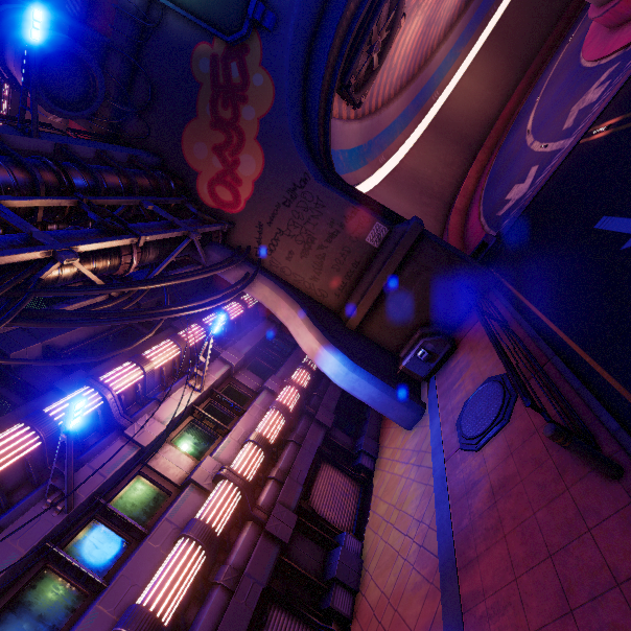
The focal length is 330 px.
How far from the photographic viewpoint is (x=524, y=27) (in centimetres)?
4027

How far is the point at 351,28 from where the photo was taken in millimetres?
15779

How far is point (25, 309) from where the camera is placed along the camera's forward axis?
7337 mm

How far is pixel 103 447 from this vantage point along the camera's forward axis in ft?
30.4

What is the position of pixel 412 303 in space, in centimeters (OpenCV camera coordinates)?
(411, -52, 1408)

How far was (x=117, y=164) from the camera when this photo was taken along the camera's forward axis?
12.4 metres

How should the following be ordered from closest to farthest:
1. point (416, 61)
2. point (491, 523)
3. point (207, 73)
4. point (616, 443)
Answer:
point (616, 443) → point (491, 523) → point (207, 73) → point (416, 61)

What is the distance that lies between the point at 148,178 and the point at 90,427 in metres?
9.62

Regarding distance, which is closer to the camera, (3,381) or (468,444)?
(468,444)

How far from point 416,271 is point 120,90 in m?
15.1

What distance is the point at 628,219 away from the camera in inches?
307

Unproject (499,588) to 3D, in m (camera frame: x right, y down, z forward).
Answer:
(2.88, 4.25, 5.18)

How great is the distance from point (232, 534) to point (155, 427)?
3695 mm

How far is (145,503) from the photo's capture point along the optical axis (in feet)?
29.7

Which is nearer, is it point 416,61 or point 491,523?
point 491,523

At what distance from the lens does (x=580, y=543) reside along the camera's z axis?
446cm

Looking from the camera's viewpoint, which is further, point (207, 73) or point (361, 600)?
point (207, 73)

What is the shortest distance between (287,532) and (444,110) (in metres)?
44.4

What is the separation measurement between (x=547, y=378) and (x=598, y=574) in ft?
11.8

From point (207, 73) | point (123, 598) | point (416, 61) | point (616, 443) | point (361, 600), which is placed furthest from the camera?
point (416, 61)

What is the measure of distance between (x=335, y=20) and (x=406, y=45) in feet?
60.7

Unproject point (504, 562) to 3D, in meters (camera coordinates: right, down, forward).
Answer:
(3.06, 3.99, 5.38)

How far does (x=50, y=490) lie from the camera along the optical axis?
748cm
